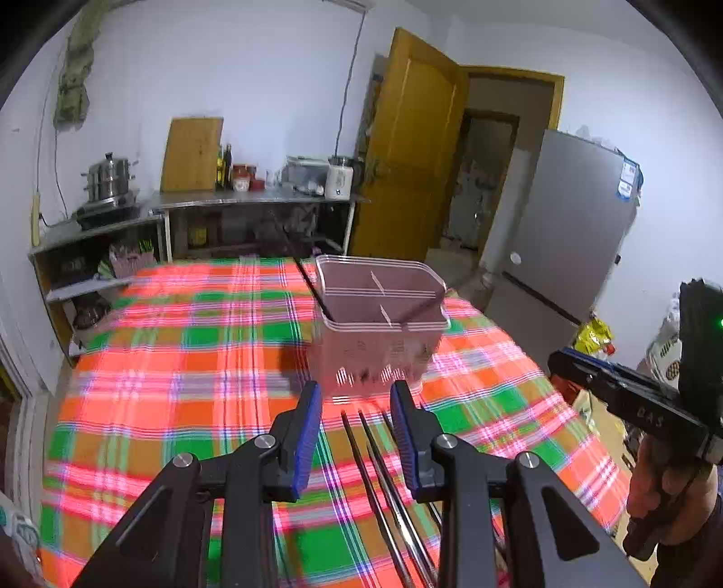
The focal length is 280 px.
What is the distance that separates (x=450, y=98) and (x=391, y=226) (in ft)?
3.708

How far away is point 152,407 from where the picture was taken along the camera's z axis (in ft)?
0.782

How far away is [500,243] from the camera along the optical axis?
279.0cm

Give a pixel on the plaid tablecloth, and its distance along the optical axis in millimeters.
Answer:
(180, 362), 304 millimeters

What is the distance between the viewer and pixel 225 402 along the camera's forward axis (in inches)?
10.88

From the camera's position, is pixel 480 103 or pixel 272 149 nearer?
pixel 272 149

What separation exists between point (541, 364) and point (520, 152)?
8.033 feet

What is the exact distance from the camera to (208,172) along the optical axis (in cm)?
122.3

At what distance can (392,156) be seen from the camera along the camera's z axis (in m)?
1.553

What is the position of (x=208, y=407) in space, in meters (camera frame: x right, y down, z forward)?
(-0.166, 0.101, 0.265)

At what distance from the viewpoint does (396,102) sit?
133.1 centimetres

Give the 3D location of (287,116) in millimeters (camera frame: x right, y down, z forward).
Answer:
(-435, -1227, 1345)

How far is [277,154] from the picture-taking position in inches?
57.55

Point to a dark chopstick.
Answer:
(309, 282)

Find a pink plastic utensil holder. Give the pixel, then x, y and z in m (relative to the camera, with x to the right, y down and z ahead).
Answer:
(379,334), at (0.022, 0.019, 0.281)

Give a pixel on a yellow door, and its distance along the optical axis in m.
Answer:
(407, 149), 1.584 m

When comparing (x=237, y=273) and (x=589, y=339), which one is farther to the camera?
(x=589, y=339)

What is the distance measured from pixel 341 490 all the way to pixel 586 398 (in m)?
1.226

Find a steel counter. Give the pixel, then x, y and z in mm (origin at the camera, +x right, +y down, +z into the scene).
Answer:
(252, 197), at (-514, -578, 1197)

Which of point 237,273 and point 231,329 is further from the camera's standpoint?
point 237,273

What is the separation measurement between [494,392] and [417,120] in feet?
5.937

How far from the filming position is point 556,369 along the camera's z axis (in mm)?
172
